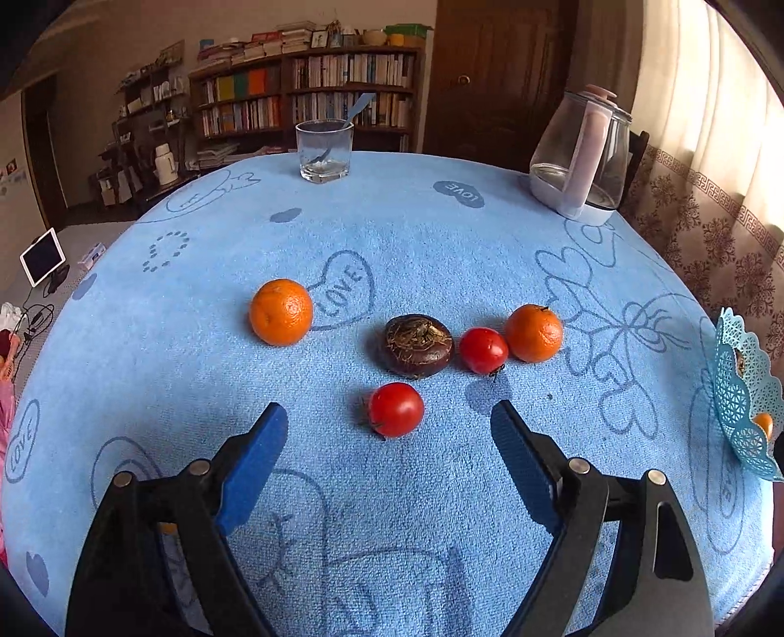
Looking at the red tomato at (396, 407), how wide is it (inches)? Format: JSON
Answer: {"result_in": 1.0}
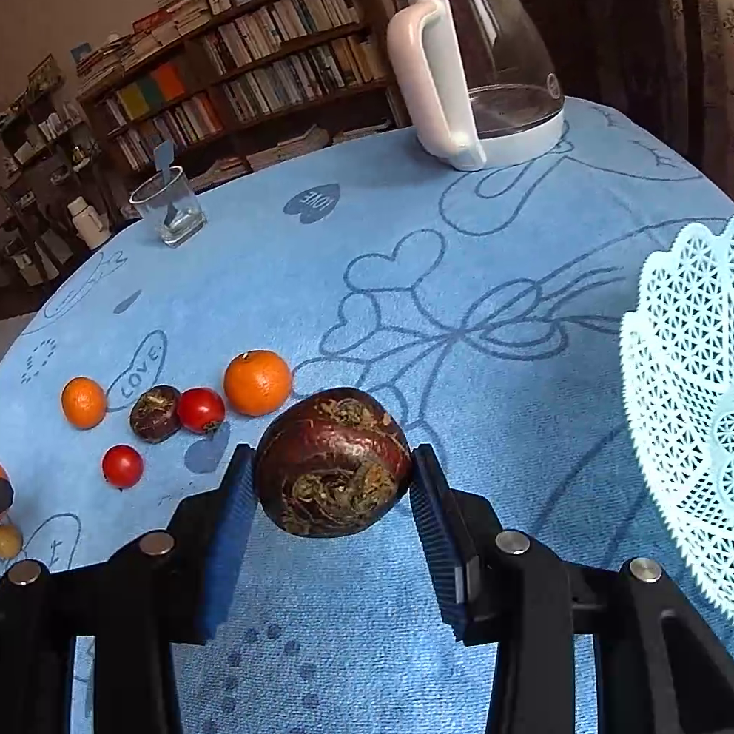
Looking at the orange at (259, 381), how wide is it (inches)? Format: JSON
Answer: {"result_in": 1.5}
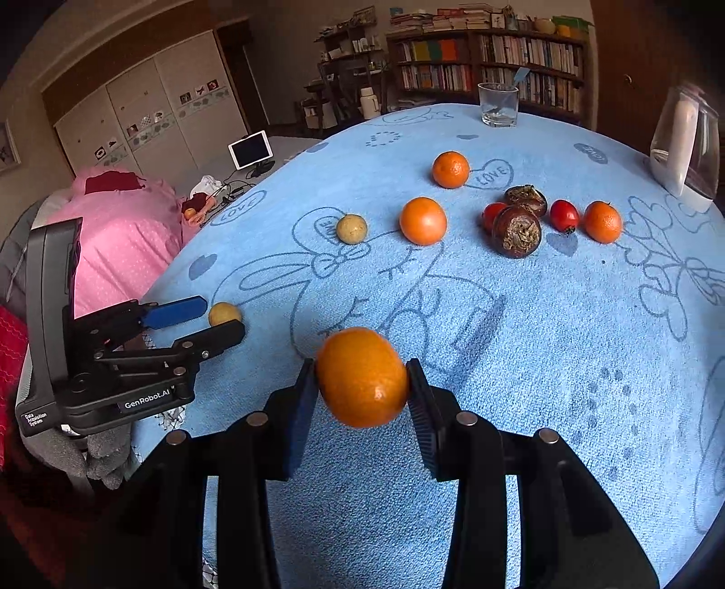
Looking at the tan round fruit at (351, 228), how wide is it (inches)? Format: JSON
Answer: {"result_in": 1.0}
